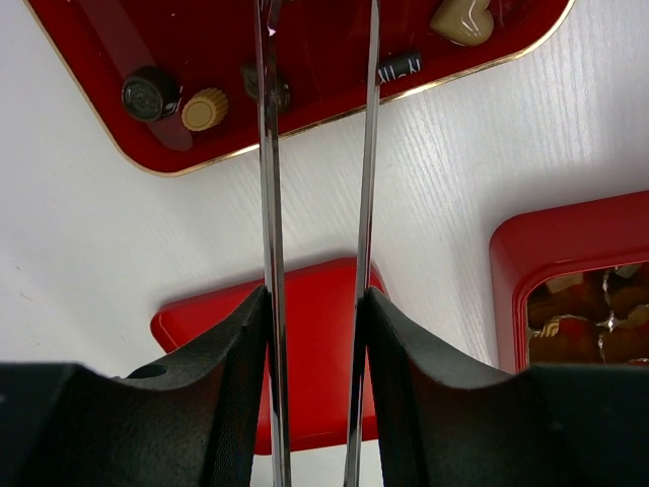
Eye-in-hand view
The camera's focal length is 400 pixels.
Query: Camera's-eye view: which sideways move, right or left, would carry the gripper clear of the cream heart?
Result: left
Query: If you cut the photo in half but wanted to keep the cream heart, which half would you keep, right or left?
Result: right
